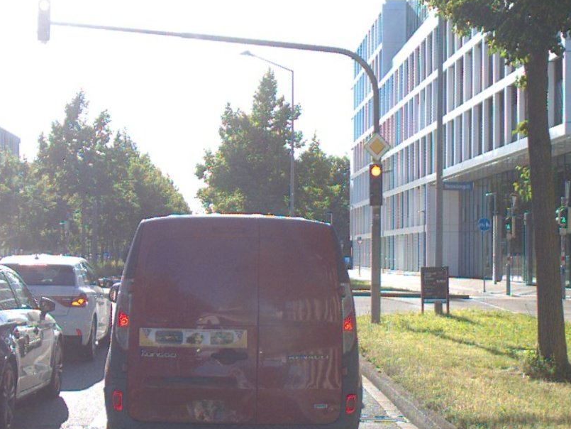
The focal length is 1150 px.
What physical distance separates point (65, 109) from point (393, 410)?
59.5 metres

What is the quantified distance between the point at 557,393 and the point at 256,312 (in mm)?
5461

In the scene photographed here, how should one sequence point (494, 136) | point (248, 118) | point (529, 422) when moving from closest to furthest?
point (529, 422) → point (494, 136) → point (248, 118)

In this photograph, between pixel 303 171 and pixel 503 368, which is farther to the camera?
pixel 303 171

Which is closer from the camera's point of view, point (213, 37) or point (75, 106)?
point (213, 37)

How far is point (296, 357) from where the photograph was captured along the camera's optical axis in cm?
745

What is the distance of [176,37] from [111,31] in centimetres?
136

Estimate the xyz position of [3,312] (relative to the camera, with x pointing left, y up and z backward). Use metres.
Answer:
(2.40, -0.79, -9.65)

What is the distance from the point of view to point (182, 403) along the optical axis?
24.5 feet

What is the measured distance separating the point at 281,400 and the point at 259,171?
5983 centimetres

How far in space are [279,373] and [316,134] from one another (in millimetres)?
63081

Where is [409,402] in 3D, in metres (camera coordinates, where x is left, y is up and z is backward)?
(-1.27, -1.83, -11.72)

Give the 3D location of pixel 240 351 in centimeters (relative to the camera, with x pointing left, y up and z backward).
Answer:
(29, -85, -743)

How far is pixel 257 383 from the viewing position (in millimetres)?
7381

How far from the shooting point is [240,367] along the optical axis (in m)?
7.43

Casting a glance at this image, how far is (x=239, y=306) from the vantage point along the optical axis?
7.43 metres

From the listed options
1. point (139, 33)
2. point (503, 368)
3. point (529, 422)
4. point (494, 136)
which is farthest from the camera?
point (494, 136)

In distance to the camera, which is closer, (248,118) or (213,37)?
(213,37)

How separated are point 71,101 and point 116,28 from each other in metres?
47.3

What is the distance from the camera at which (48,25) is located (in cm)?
2312

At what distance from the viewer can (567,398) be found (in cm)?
1153

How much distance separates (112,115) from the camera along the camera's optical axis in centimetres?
6885

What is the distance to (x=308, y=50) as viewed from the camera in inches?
938
